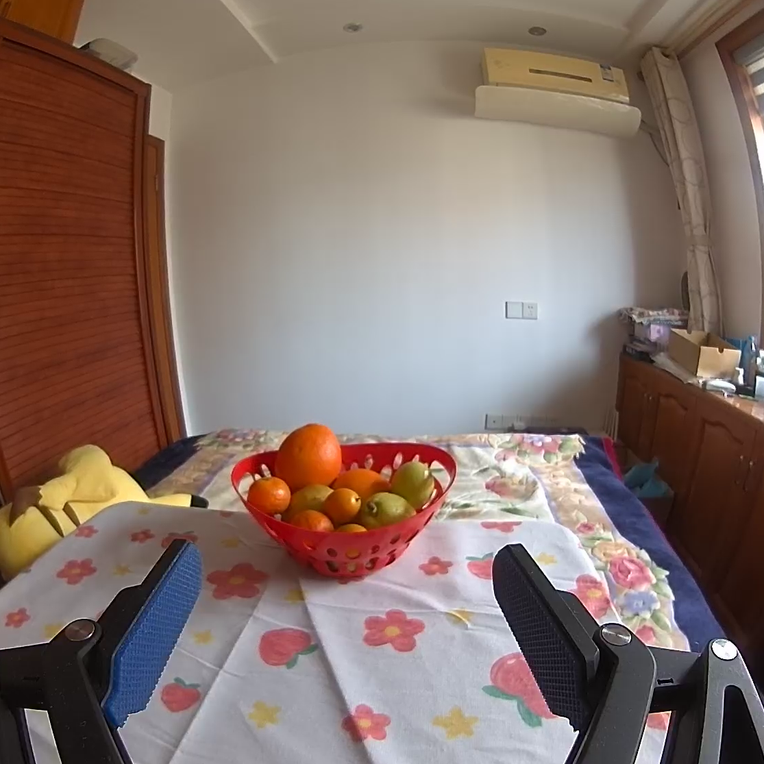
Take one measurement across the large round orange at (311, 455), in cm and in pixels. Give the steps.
Actual size ≈ 7.9 cm
Edges: (274, 464), (340, 449)
Size in pixels = sqrt((340 - 274)^2 + (464 - 449)^2) = 68 px
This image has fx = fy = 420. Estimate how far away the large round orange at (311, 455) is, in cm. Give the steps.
Distance from the camera = focal length * actual size / size in pixels = 420 * 7.9 / 68 = 48.8 cm
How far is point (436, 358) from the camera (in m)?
2.109
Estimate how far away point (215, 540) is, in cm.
49.7
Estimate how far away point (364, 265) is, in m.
2.016
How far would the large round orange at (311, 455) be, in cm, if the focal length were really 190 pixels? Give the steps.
Distance from the camera = focal length * actual size / size in pixels = 190 * 7.9 / 68 = 22.1 cm
